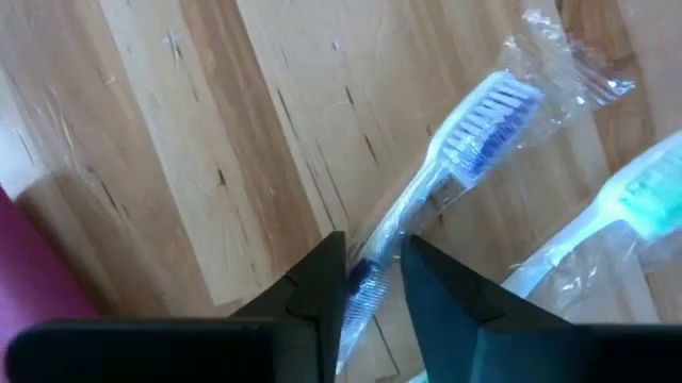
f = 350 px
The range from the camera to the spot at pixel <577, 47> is 3.6 inches.
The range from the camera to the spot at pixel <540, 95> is 3.7 inches.
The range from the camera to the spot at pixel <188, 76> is 4.2 inches.
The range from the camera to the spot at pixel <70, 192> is 4.6 inches.
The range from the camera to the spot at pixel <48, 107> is 4.5 inches.
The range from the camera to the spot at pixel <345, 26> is 3.9 inches.
